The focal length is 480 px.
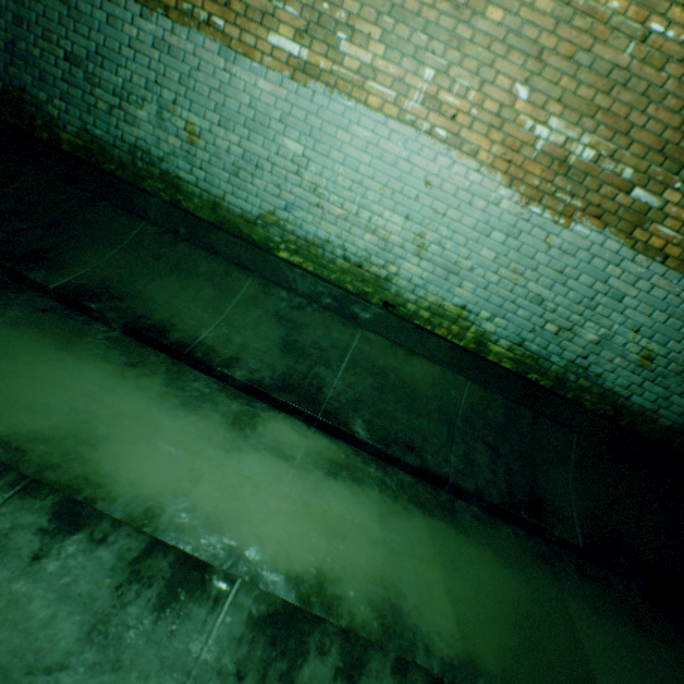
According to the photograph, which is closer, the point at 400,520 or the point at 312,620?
the point at 312,620

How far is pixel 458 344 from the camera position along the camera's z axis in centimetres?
508

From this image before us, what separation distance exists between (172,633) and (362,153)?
402 cm

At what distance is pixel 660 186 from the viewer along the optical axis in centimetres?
408

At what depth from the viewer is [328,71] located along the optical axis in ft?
14.2

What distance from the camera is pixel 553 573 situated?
12.3ft

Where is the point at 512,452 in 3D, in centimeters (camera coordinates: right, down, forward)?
(168, 110, 465)

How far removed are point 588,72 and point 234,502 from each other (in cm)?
420

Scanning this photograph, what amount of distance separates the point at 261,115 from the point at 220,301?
1787 mm

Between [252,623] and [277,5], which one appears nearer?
[252,623]

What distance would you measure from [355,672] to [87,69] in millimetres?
5569

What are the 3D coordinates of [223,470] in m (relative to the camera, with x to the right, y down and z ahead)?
(-0.82, 0.90, 3.32)

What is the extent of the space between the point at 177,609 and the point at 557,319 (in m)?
4.14

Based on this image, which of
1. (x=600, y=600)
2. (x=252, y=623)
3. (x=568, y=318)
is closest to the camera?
(x=252, y=623)

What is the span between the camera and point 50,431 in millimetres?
3043

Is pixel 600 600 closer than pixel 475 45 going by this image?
Yes

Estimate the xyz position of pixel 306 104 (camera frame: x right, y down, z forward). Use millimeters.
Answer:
(-323, -2166, 4485)

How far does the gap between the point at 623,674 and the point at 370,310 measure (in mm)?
3610

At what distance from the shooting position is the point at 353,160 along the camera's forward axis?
15.1 ft

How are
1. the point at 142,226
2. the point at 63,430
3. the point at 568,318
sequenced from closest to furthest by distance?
the point at 63,430, the point at 568,318, the point at 142,226

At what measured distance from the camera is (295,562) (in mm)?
2935

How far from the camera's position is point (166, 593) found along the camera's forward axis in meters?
2.34

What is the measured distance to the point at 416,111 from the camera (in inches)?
169
